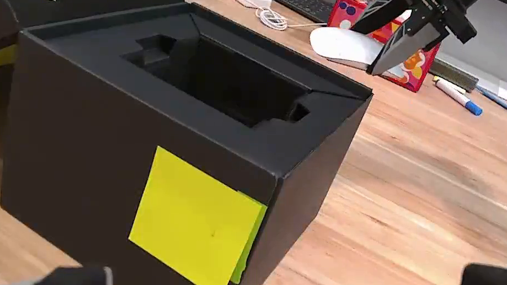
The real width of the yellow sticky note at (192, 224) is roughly 8.2 cm.
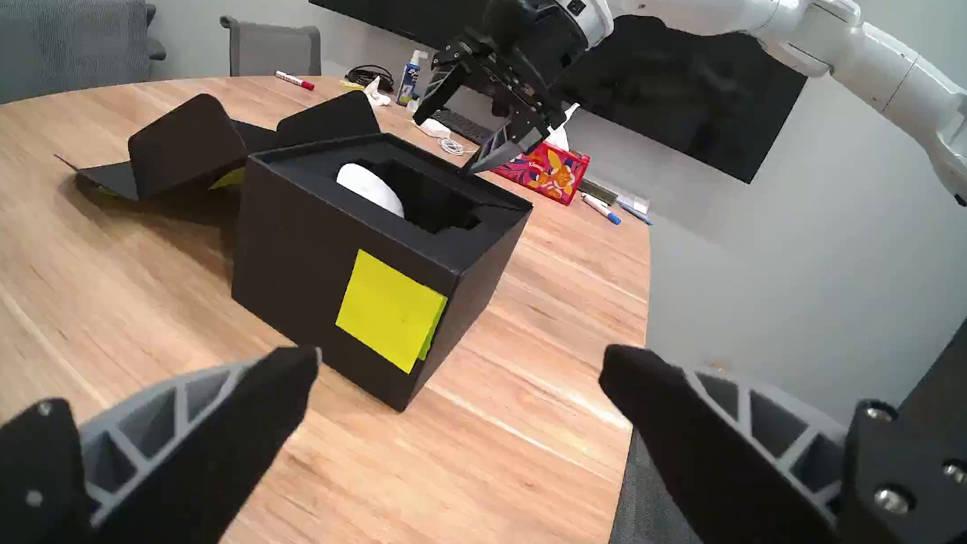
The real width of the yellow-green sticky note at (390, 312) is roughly 8.2 cm.
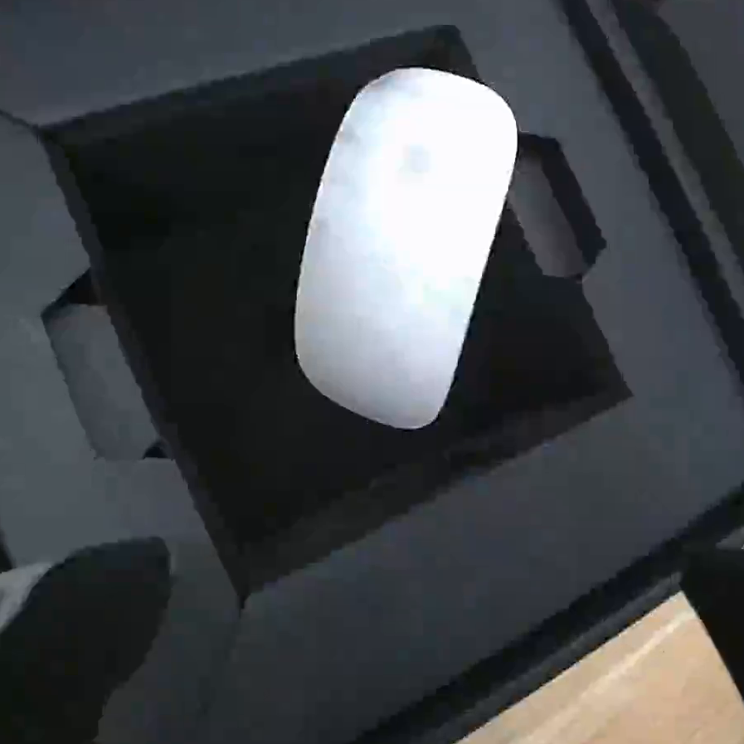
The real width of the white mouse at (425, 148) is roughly 5.5 cm.
